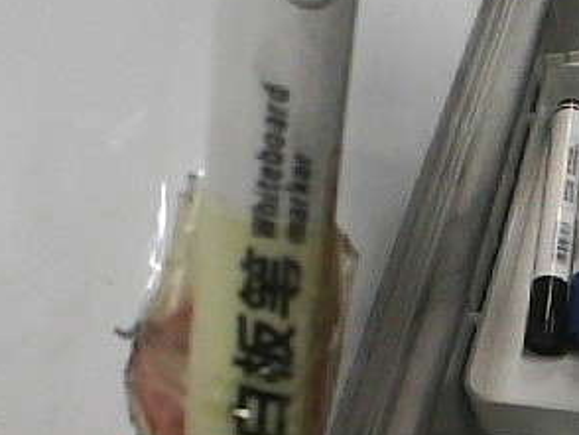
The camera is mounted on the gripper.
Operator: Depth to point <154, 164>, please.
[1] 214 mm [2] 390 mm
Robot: [1] 214 mm
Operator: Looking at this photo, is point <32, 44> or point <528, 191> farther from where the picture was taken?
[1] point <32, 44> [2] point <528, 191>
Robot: [2] point <528, 191>
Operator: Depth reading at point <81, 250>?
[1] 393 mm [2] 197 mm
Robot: [2] 197 mm
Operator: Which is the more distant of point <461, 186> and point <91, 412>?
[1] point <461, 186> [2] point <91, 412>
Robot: [1] point <461, 186>
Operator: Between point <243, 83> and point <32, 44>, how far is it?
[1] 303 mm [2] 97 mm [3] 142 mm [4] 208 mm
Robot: [3] 142 mm
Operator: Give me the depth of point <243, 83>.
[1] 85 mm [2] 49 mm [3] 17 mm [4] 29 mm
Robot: [1] 85 mm
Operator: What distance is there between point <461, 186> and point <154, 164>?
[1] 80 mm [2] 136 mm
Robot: [1] 80 mm
